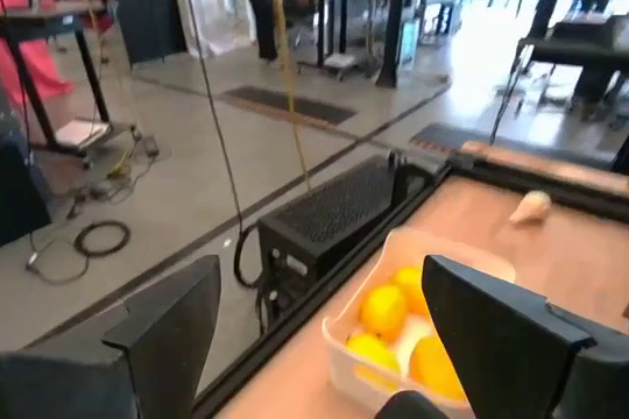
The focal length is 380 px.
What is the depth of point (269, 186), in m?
2.36
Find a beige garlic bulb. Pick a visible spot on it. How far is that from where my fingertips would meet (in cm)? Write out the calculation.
Where the fingertips would meet: pixel (323, 279), depth ≈ 11.0 cm
Beige garlic bulb: pixel (535, 205), depth ≈ 58.3 cm
Forward = object depth − fingertip depth = 58.3 − 11.0 = 47.3 cm
Right of the fingertips ≈ 37.4 cm
Down from the fingertips ≈ -3.1 cm
Distance = √(forward² + right² + down²) = √(47.3² + 37.4² + (-3.1)²) = 60.4 cm
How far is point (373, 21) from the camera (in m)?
4.53
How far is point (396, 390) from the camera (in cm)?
31.6
